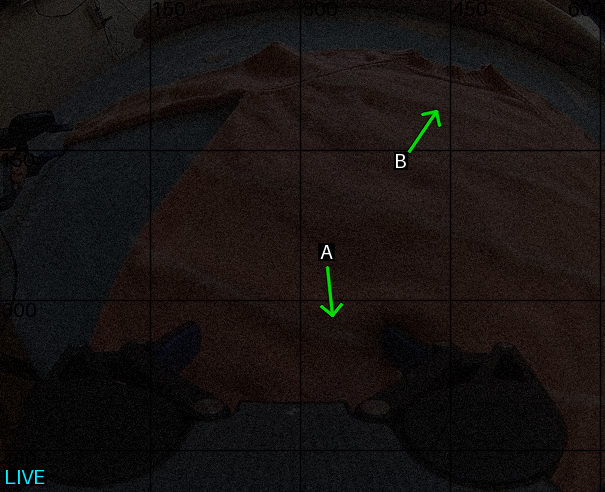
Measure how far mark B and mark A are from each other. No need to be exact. Mark B and mark A are 24 centimetres apart.
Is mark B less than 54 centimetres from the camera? Yes
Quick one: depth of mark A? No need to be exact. From the viewpoint of this photo, mark A is 15 centimetres away.
